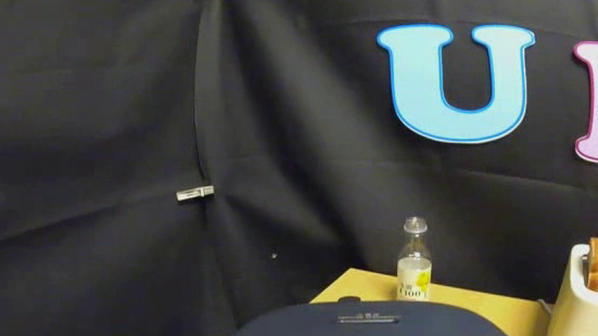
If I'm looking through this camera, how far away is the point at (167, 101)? approx. 0.841 m
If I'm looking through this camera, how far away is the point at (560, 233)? approx. 0.529 m
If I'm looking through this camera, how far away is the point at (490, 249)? approx. 0.612 m
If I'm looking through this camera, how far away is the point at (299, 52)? approx. 0.810 m
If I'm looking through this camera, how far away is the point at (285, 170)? approx. 0.858 m
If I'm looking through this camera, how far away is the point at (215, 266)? approx. 0.911 m
